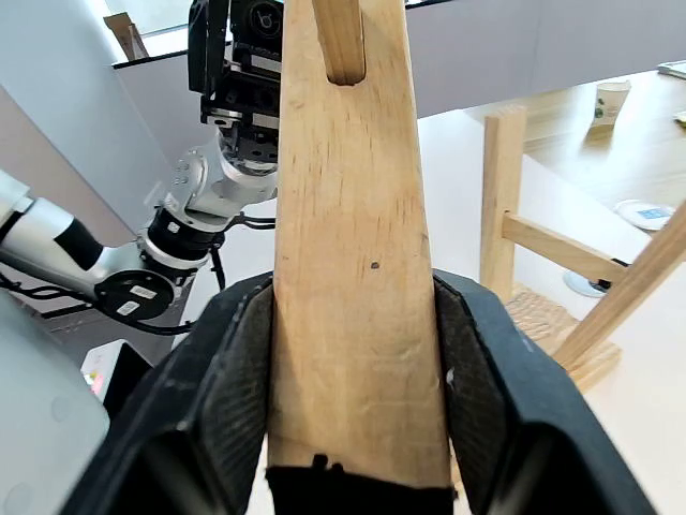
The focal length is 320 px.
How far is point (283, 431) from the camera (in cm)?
7.5
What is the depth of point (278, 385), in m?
0.078
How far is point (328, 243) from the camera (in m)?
0.089
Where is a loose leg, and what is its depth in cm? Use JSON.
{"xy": [349, 216], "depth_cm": 9.1}
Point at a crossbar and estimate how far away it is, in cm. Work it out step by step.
Pixel: (338, 31)
Edges: (321, 44), (363, 37)
Span in the image = √((363 − 321)² + (44 − 37)²) = 43 px
Real span ≈ 1.2 cm
Depth = focal length × real span ÷ span in the image = 320 × 1.2 ÷ 43 = 8.9 cm
